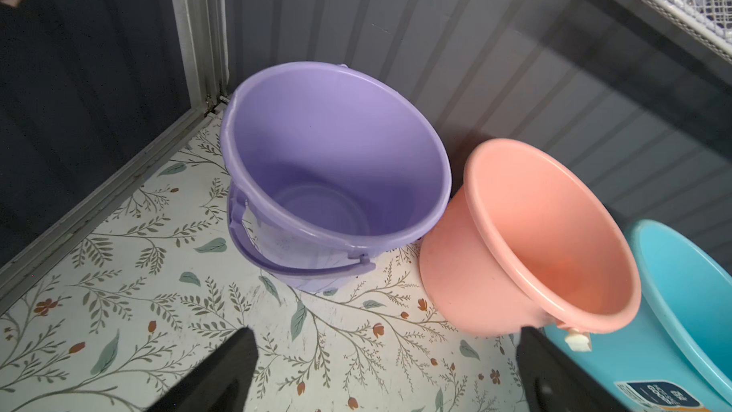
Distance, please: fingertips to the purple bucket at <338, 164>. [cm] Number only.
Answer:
30.6
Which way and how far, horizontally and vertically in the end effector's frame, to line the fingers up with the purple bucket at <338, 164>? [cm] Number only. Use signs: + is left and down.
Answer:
(6.6, 5.8)
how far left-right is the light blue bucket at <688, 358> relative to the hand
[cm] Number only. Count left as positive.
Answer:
-29.3
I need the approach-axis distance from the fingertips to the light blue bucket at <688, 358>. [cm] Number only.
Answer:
9.9
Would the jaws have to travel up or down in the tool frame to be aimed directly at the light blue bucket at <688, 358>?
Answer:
down
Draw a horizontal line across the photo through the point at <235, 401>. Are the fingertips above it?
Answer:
yes
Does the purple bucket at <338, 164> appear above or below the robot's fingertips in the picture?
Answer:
above
